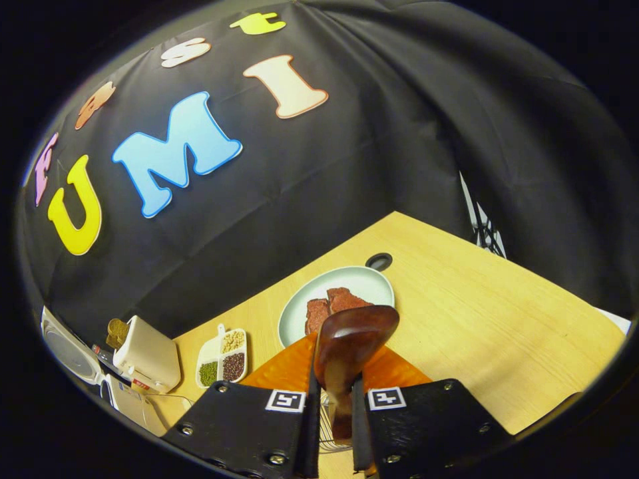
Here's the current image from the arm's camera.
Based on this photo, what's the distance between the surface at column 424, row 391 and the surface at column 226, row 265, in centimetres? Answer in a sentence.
The estimated distance from the surface at column 226, row 265 to the surface at column 424, row 391 is 58.3 centimetres.
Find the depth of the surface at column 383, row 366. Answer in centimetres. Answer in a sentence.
The camera sees the surface at column 383, row 366 at a depth of 8.9 centimetres.
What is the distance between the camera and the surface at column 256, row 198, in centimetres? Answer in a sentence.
Looking through the camera, the surface at column 256, row 198 is about 53.7 centimetres away.
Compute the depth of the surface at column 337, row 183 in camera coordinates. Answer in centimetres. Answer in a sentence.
In camera coordinates, the surface at column 337, row 183 has a depth of 56.3 centimetres.
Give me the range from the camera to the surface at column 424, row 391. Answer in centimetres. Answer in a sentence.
The distance from the camera to the surface at column 424, row 391 is 5.7 centimetres.
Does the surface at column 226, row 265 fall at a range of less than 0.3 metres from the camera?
Nope
